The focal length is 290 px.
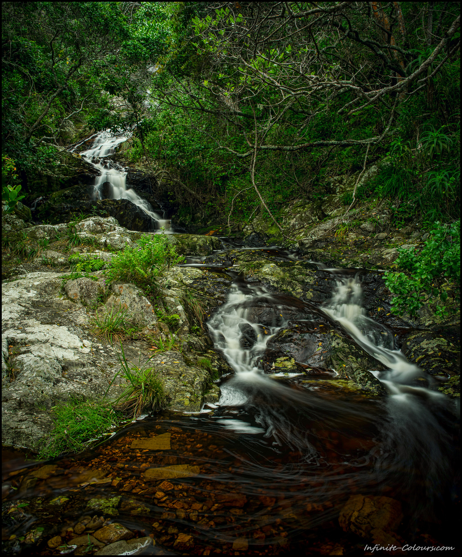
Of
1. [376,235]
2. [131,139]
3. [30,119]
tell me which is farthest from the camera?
[131,139]

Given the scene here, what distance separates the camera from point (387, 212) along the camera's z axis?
312 inches

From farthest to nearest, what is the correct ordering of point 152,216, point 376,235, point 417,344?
point 152,216
point 376,235
point 417,344

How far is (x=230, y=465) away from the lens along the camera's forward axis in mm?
2535

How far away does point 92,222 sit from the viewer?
7152 mm

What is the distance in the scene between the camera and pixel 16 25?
782 centimetres

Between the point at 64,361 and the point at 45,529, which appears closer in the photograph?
the point at 45,529

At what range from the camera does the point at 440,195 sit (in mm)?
6258

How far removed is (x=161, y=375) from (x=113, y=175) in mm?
11435

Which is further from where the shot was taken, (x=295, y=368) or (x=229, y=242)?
(x=229, y=242)

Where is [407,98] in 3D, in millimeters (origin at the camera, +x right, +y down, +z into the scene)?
(3842, -3925, 6250)

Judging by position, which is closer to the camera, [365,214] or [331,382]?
[331,382]

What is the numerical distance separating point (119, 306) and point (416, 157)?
24.0ft

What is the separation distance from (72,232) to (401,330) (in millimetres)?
7079

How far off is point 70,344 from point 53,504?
77.9 inches

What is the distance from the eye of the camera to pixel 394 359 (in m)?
4.66

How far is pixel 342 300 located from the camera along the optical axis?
6066 mm

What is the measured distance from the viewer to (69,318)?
410cm

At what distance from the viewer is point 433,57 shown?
14.1 ft

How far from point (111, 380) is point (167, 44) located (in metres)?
10.8

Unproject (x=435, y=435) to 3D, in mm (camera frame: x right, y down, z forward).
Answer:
(2250, 1729, 3158)

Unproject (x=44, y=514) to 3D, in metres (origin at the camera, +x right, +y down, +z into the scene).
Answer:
(-1.24, 1.57, 1.92)

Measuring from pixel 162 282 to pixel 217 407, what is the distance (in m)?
2.50
